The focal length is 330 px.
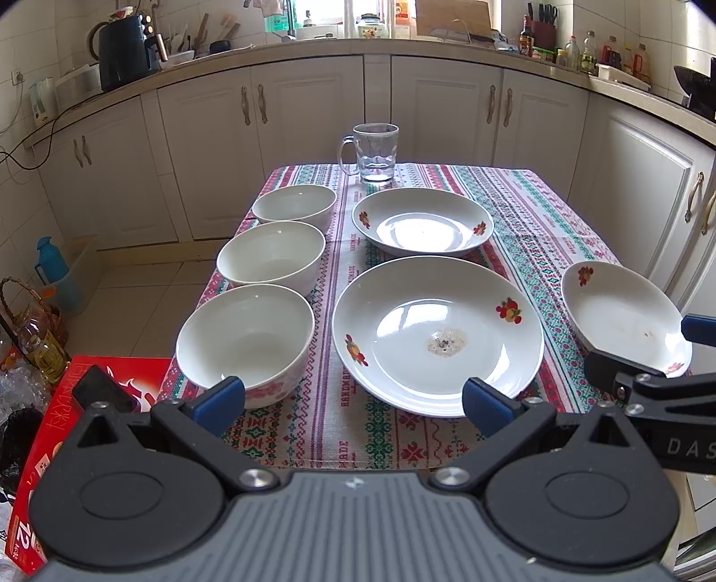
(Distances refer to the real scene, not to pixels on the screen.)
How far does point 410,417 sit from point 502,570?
215mm

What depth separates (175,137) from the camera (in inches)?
40.36

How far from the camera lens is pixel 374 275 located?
0.329 metres

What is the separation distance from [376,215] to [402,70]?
30.62 inches

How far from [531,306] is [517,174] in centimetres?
47.2

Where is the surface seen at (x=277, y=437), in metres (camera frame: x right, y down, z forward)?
(-0.059, 0.104, 0.235)

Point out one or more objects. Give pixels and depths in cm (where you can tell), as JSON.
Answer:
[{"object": "patterned cloth", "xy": [537, 211], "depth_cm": 49.5}, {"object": "glass mug", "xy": [375, 152]}, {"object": "red box", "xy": [67, 430]}]

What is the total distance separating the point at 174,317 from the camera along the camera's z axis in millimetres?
1154

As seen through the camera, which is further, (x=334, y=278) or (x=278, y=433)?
(x=334, y=278)

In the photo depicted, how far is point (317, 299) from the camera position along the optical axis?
0.353m

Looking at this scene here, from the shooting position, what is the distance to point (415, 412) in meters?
0.213

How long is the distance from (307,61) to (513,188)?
2.577 ft

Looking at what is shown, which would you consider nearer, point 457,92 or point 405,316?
point 405,316

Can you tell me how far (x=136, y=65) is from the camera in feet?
2.719

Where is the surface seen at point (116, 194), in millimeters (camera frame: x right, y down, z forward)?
(-1073, -478, 1163)

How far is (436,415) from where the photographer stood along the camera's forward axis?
8.28 inches

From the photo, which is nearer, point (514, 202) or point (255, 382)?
point (255, 382)

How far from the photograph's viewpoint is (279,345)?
28.1cm
